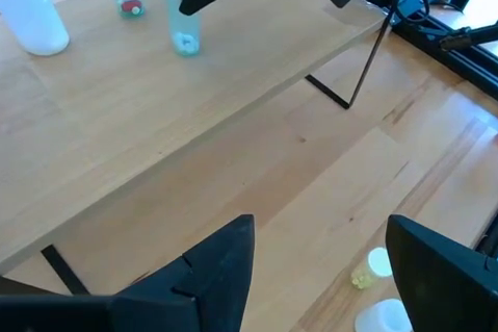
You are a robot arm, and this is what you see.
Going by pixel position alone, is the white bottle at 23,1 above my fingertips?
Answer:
Yes
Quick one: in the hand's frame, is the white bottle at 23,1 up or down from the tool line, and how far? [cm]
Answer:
Up by 9.0 cm
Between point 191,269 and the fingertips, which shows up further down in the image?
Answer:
Point 191,269
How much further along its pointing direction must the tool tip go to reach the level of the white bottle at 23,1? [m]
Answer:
Roughly 0.156 m
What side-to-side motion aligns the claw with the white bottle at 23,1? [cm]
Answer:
Left by 19.0 cm
